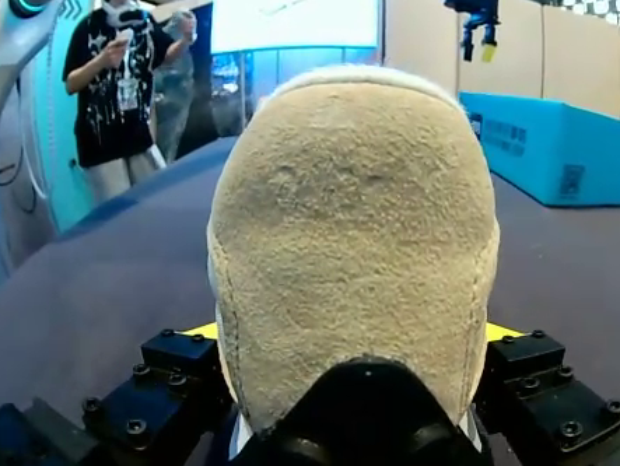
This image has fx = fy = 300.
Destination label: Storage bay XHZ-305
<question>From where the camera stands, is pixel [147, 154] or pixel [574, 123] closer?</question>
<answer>Pixel [574, 123], I think.</answer>
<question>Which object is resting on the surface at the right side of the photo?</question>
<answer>A blue box</answer>
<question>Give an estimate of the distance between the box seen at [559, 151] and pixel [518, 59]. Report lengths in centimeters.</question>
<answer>My estimate is 224.4 cm.</answer>
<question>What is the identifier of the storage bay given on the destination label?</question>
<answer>XHZ-305</answer>
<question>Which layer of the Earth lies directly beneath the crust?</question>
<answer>The mantle</answer>
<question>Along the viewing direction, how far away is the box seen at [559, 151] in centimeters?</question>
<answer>Roughly 26.1 cm.</answer>
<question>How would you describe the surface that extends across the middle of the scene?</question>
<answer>It is a broad, dark grey surface.</answer>
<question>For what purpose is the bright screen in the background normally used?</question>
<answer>Displaying images or information</answer>
